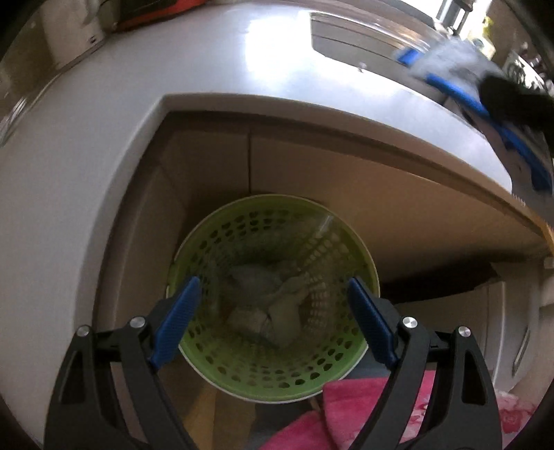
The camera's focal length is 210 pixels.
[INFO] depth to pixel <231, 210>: 10.3in.
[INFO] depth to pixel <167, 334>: 2.7in.
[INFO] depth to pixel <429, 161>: 6.5in.
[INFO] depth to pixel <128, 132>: 4.4in.
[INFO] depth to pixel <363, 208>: 10.5in.
